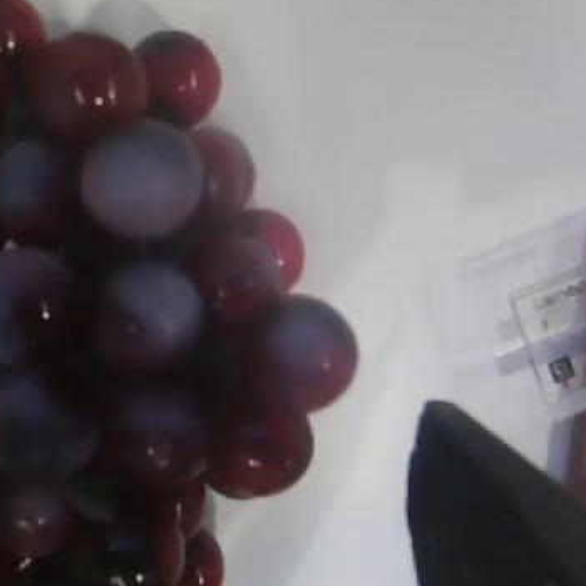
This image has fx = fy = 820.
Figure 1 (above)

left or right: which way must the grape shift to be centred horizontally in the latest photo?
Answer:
Right
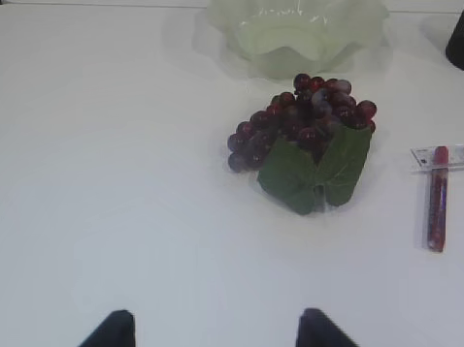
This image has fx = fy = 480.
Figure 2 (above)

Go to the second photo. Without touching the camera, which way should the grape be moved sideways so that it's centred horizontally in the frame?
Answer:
Left
